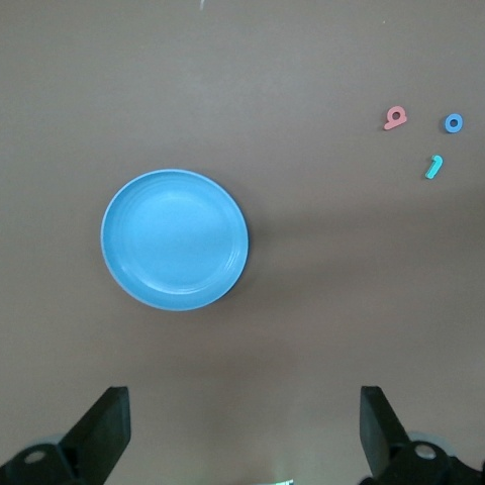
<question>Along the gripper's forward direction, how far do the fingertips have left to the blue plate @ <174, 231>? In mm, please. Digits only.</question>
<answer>386</answer>
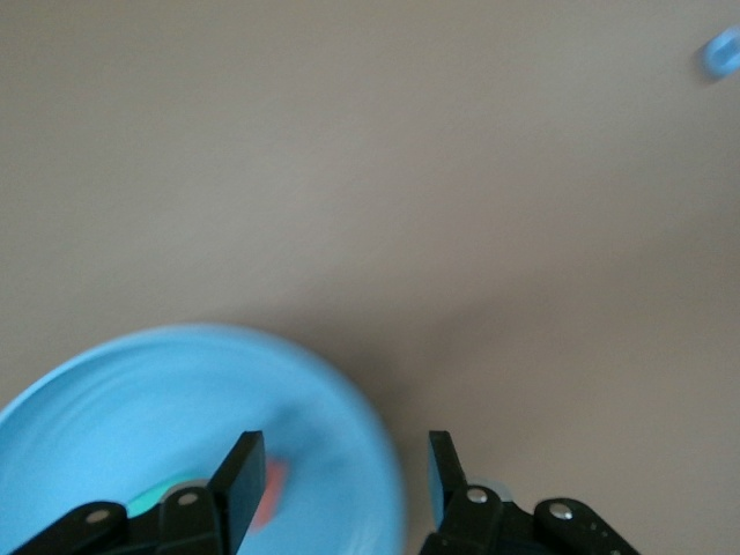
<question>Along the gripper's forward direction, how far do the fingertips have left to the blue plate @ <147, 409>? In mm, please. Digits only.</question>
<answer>53</answer>
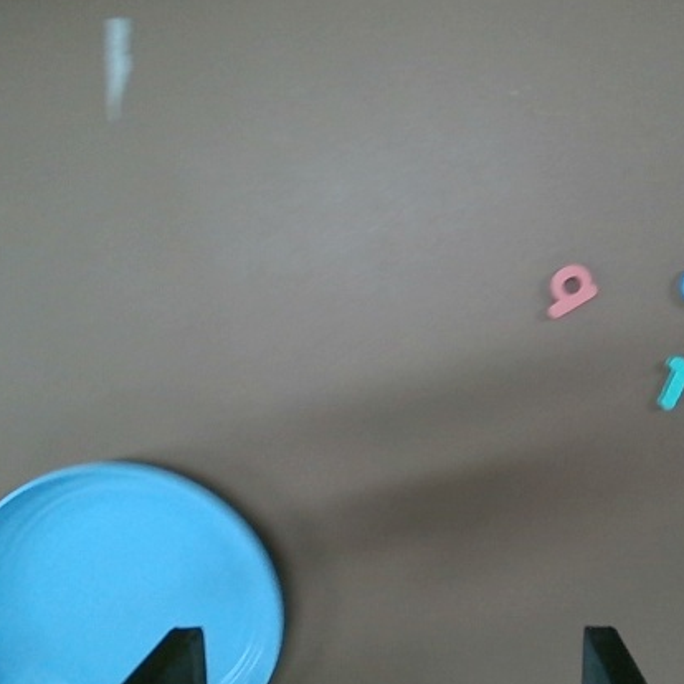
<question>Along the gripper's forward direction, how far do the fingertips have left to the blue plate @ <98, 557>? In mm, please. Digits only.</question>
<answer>231</answer>
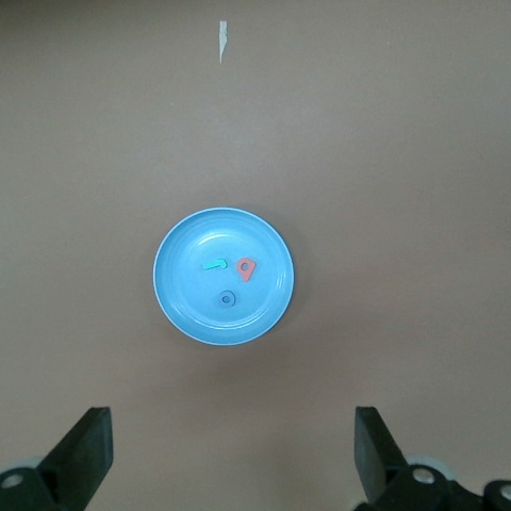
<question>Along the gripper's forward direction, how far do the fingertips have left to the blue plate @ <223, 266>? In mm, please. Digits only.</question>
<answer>434</answer>
